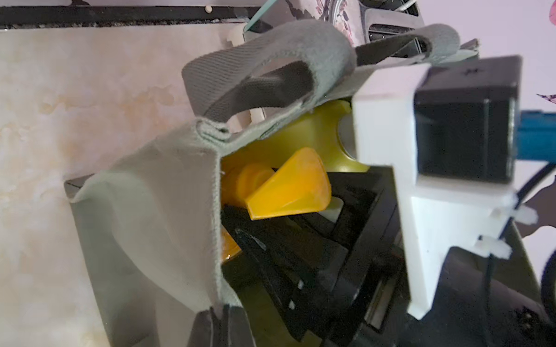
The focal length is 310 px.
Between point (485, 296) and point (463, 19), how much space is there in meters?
0.61

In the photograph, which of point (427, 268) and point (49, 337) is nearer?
point (427, 268)

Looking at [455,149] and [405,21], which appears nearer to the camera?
[455,149]

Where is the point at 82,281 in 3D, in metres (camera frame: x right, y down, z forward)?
(-0.206, 0.107, 0.298)

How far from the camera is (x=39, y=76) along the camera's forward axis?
0.30 m

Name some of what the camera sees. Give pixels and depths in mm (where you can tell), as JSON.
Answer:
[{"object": "orange pump bottle", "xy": [286, 188], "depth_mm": 170}, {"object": "big yellow bottle", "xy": [311, 131]}]

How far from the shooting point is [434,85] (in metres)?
0.11

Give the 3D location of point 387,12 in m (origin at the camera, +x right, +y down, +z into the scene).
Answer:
(0.129, -0.188, 0.411)

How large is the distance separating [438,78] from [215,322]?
0.10 m

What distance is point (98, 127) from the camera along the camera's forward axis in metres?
0.33

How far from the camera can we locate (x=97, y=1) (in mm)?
376

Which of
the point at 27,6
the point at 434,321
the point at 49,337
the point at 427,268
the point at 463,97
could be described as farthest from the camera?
the point at 27,6

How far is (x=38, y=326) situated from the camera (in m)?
0.27

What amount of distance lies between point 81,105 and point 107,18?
13.6 centimetres

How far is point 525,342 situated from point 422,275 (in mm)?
59

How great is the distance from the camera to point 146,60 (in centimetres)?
38.9

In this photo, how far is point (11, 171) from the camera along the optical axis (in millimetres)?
268

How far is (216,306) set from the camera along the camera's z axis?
0.308 feet
